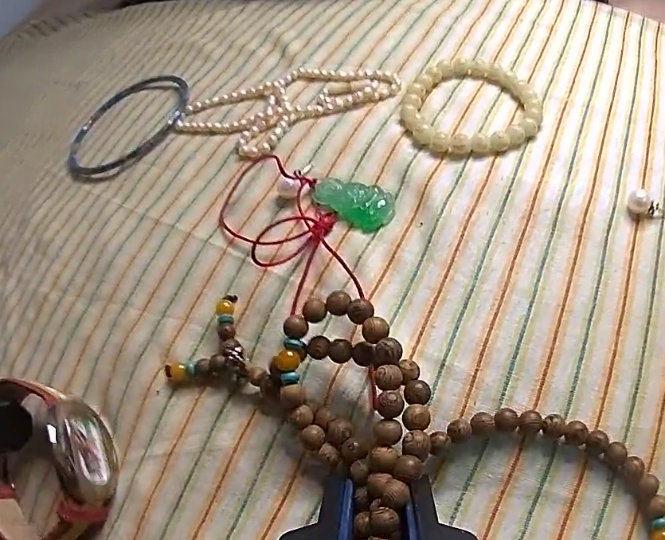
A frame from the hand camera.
<question>quick q: the green jade pendant near (356,202) under 0.2 metres from the cam? Write 1 for yes and 0 for no.</question>
<answer>1</answer>
<question>Does the camera see point (158,14) at a greater distance than point (347,278)? Write 1 for yes and 0 for no.</question>
<answer>1</answer>
<question>If you measured from the camera, how much farther would point (363,26) be than point (369,405) in m?</question>
<answer>approximately 0.107 metres</answer>
<question>Say whether point (377,500) is located less than 0.2 metres from the camera that shot this. Write 1 for yes and 0 for no.</question>
<answer>1</answer>
